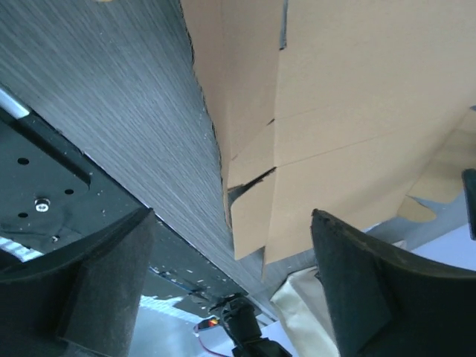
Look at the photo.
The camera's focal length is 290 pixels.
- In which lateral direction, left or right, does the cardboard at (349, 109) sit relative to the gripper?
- right
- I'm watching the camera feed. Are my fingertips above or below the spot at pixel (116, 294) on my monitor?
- above
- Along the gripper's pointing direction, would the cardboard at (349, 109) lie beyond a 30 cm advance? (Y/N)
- N
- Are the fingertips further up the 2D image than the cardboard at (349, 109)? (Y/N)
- N
